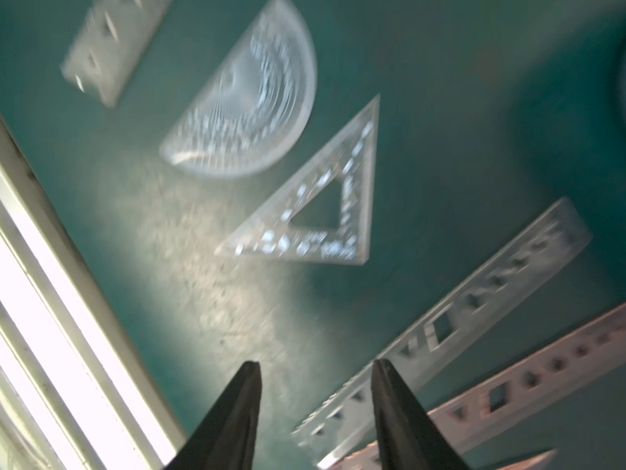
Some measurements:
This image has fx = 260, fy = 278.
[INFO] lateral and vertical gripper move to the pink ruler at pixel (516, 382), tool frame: 0.132 metres to the right; 0.070 metres down
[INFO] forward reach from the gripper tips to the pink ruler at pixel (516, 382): 0.051 metres
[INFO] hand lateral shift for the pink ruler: 0.132 metres to the right
